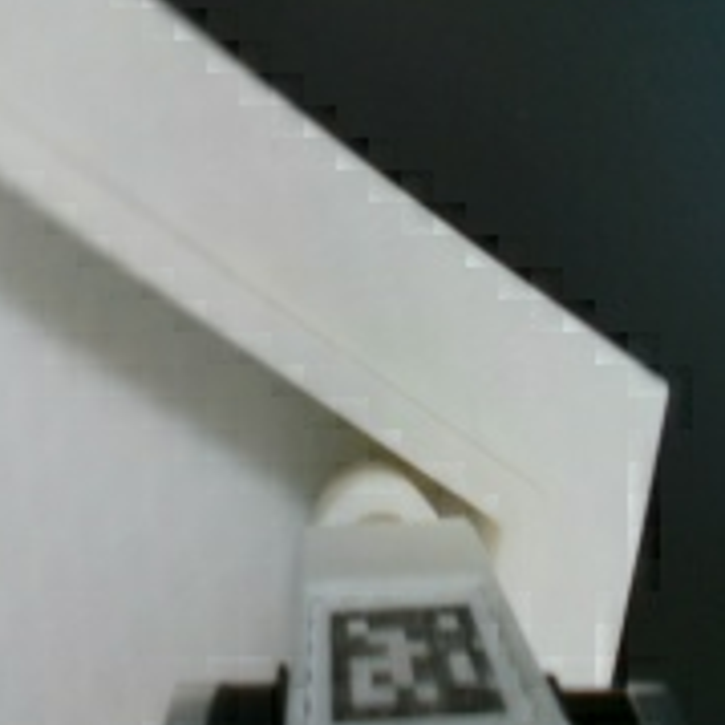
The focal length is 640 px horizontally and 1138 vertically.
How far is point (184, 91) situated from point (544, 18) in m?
0.084

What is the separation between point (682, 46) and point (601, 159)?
25 millimetres

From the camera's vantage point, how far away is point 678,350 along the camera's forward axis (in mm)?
155

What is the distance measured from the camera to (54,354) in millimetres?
140

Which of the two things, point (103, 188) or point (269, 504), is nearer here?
point (103, 188)

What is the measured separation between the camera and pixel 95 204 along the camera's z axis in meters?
0.117

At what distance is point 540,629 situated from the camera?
4.90 inches

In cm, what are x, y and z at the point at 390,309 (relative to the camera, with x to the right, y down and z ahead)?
(0.5, -0.6, 12.0)

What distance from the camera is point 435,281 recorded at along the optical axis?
4.76 inches

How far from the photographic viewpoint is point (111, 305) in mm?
141

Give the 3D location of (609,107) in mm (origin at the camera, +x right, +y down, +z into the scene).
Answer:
(59, -34, 153)

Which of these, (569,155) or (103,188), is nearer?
(103,188)

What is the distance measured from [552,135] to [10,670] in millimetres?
140

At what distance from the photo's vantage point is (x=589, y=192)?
153mm

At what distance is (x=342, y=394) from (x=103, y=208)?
0.154 feet

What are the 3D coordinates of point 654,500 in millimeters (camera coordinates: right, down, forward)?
(71, 19, 155)

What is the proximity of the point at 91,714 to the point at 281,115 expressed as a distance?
8.6 centimetres

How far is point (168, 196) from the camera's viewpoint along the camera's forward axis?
0.118 m

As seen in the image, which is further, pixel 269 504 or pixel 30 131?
pixel 269 504

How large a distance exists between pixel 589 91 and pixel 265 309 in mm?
85

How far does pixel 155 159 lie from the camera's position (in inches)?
4.64
